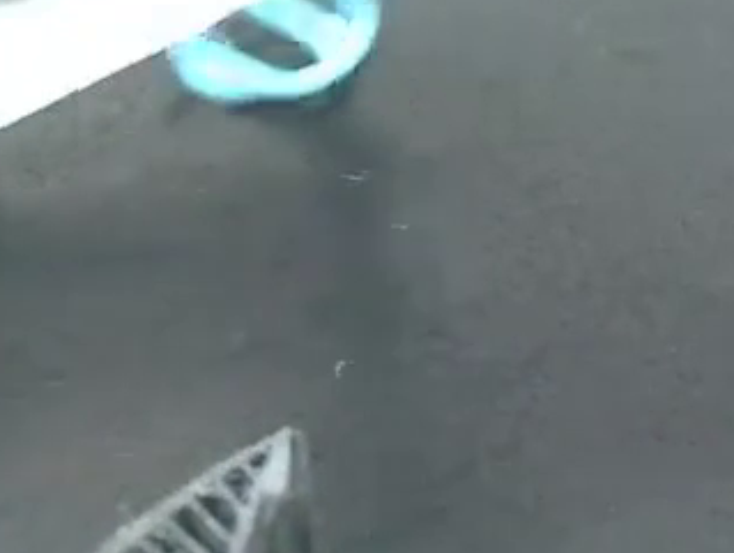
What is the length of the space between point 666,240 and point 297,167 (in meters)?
0.10

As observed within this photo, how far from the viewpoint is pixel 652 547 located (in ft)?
0.78

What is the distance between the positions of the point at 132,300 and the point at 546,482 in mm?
118

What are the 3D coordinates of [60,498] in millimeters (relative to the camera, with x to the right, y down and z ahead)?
(-73, 53, 251)

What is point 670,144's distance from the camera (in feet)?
0.98

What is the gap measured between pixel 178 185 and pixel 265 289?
43 mm

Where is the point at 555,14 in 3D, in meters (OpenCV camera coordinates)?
(0.059, -0.082, 0.327)

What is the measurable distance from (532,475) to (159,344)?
101 millimetres

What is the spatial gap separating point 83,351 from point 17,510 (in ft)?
0.14

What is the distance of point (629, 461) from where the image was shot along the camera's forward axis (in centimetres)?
25.0

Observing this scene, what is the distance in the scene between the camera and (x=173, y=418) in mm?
261

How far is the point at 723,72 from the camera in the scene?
12.30 inches

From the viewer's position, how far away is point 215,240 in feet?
0.94

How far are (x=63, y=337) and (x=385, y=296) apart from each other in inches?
3.33

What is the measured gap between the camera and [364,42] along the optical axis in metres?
0.32

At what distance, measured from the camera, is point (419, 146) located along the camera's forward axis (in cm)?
30.2

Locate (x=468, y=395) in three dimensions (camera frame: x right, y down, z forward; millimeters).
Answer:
(25, 30, 260)

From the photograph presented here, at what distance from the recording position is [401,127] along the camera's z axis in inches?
12.03
